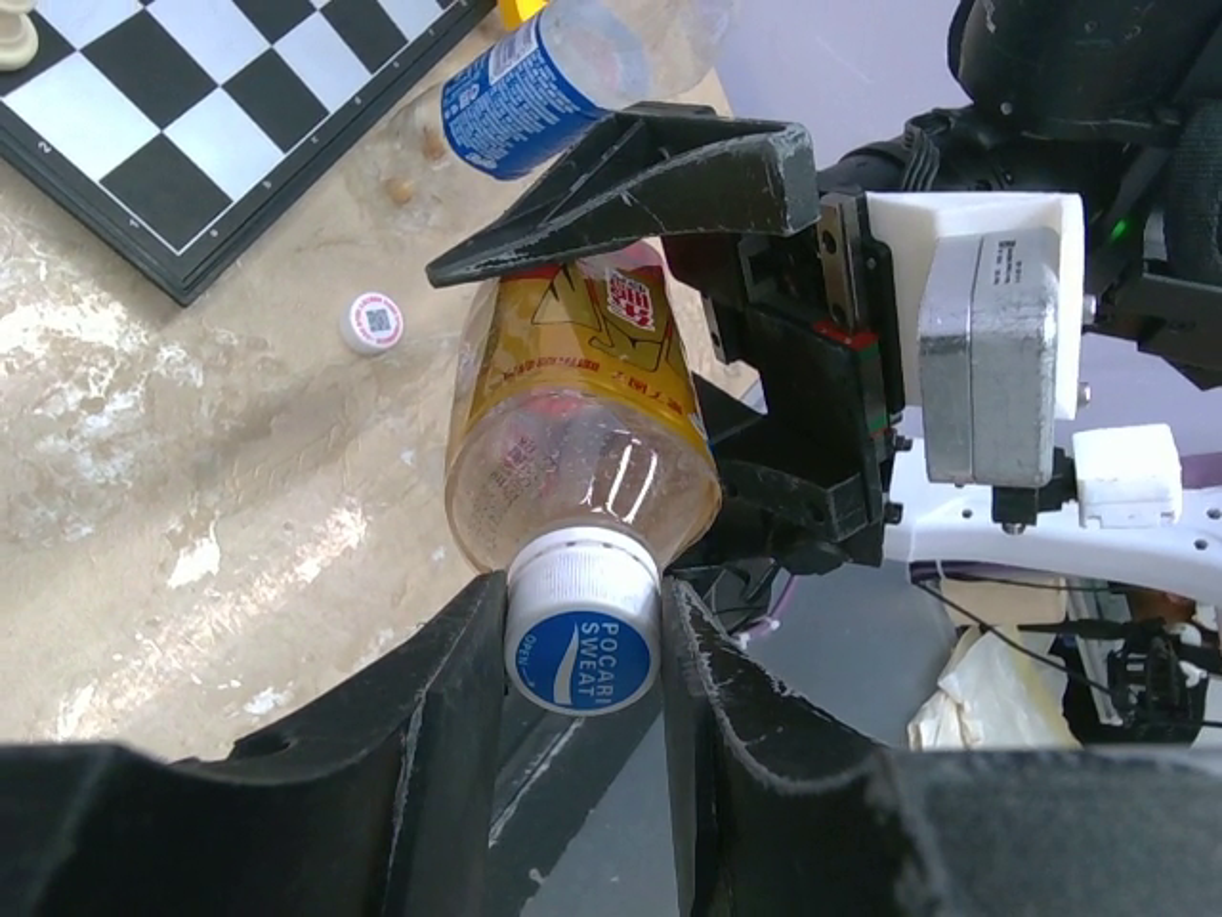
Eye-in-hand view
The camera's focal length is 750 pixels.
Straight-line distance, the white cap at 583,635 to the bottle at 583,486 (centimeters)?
Approx. 4.0 centimeters.
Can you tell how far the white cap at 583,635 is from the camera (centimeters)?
Approx. 13.2 centimeters.
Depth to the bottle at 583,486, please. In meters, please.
Approx. 0.162 meters.
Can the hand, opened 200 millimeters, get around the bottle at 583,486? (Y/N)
Y.
